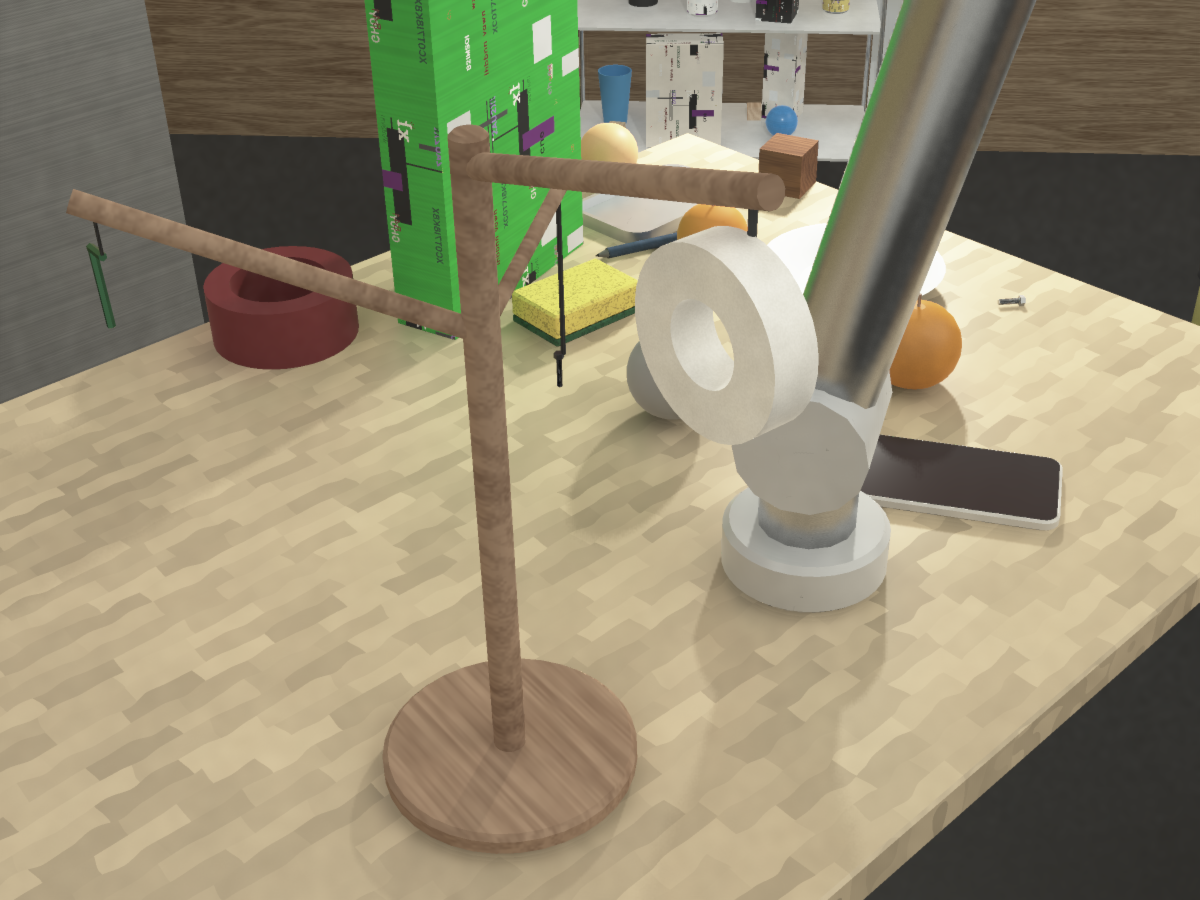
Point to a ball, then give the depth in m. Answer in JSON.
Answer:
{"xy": [609, 144], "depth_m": 1.398}

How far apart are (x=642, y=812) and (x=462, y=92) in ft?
1.864

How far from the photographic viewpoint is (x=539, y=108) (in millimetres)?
1206

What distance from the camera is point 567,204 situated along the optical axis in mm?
1287

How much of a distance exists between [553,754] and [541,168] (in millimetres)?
352

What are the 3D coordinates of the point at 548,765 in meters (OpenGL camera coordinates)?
(-0.027, -0.166, -0.793)

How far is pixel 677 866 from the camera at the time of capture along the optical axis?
2.472 ft

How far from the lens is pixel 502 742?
798 millimetres

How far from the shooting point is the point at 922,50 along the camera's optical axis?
72.7 cm

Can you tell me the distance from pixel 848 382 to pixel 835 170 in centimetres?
295.2

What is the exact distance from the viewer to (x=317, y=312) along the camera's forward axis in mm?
1148

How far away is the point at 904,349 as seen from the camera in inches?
42.68

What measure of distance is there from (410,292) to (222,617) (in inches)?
14.34

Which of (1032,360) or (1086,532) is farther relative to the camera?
(1032,360)

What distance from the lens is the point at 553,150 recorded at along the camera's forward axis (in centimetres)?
124.2

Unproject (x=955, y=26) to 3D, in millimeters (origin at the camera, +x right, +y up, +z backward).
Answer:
(168, 200, -714)

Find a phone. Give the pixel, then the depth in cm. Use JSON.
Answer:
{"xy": [965, 482], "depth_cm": 100.8}

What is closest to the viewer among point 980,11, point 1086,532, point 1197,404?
point 980,11

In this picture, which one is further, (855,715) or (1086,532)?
(1086,532)
